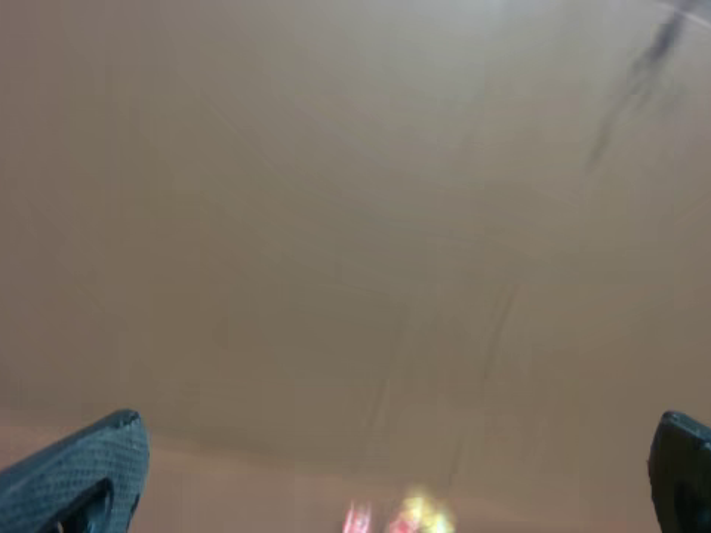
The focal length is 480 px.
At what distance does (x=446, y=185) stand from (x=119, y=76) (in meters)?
0.419

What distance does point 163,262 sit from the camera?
62.4 centimetres

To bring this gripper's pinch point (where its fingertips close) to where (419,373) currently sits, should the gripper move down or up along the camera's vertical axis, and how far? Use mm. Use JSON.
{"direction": "down", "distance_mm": 119}

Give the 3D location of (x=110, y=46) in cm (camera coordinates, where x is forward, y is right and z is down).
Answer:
(57.7, -28.3, -25.5)

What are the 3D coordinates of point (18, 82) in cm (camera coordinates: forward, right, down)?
(57.7, -38.4, -21.1)

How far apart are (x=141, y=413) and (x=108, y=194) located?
28.5 centimetres

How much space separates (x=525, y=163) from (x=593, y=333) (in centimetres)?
28.0

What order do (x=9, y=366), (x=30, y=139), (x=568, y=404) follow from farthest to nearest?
(x=568, y=404)
(x=9, y=366)
(x=30, y=139)

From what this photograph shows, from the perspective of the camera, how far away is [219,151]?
607 mm

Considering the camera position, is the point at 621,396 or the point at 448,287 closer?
the point at 448,287

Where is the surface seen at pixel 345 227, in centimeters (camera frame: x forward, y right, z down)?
(63.6, -1.1, -5.1)

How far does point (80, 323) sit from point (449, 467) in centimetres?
54.2

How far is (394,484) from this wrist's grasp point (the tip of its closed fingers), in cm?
65.7

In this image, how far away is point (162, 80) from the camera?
58.8cm

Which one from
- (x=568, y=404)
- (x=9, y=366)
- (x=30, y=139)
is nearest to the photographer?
(x=30, y=139)

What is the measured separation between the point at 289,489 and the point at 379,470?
0.144 m

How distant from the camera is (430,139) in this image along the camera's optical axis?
24.66 inches

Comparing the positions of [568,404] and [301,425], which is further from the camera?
[568,404]

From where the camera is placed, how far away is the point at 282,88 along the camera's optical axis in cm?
60.0

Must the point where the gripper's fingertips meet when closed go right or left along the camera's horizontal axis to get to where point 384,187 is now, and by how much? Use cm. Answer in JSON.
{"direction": "right", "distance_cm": 3.3}

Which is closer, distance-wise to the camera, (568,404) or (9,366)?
(9,366)

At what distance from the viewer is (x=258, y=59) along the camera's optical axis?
59.2cm

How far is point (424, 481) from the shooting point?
70.8 centimetres

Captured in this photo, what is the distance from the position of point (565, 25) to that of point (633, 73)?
12.0 centimetres

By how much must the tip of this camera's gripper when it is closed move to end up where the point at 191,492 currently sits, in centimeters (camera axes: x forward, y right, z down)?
(47.1, -19.4, 22.6)

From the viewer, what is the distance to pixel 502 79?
621 millimetres

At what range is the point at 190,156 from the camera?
60.5cm
